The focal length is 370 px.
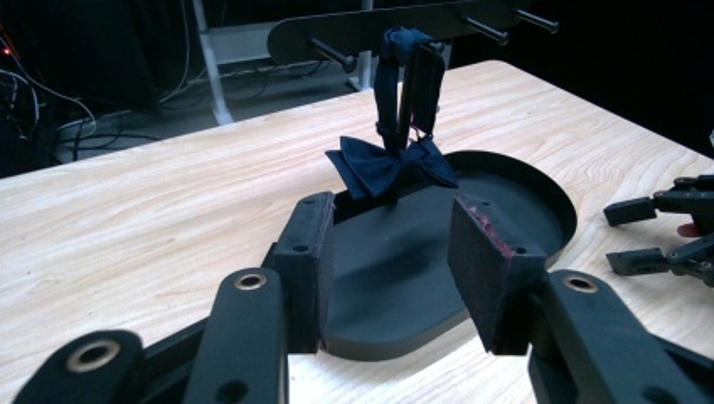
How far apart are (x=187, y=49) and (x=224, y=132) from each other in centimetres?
156.3

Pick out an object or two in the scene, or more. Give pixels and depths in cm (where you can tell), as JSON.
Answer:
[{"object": "tray", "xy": [506, 191], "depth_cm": 40.6}, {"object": "bow tie", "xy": [388, 165]}]

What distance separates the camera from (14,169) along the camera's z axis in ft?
4.137

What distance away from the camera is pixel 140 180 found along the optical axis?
399mm

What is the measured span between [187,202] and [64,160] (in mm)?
1471

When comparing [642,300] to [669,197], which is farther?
[669,197]

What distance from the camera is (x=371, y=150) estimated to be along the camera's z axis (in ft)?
0.903

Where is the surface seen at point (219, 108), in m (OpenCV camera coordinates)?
(-0.633, -0.433, 1.678)

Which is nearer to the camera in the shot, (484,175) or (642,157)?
(484,175)

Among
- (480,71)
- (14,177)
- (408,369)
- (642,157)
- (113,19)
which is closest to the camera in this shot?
(408,369)

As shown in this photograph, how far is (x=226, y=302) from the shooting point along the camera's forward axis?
0.203 ft

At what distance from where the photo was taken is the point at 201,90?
193.3cm

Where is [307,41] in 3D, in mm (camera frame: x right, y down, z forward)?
(-29, -92, 208)

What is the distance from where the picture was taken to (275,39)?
198mm

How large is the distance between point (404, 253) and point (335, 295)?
3.02 inches

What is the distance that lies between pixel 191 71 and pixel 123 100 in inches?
17.94

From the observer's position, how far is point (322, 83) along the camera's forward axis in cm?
206.3

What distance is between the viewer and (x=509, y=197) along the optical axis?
398mm
